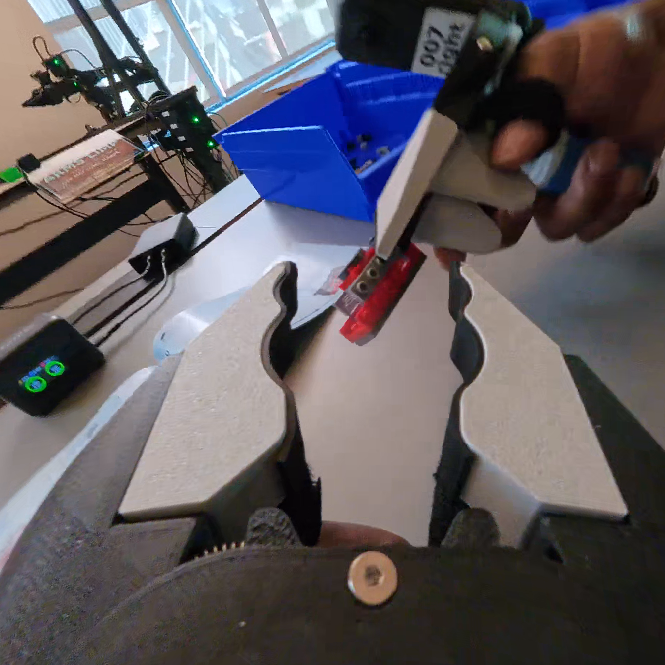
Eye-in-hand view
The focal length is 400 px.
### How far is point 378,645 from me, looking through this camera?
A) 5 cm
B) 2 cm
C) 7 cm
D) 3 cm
A

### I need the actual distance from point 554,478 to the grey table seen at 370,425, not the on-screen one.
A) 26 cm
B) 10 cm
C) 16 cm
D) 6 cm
C

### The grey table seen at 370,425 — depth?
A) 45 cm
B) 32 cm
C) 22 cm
C

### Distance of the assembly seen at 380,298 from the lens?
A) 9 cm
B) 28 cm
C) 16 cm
C

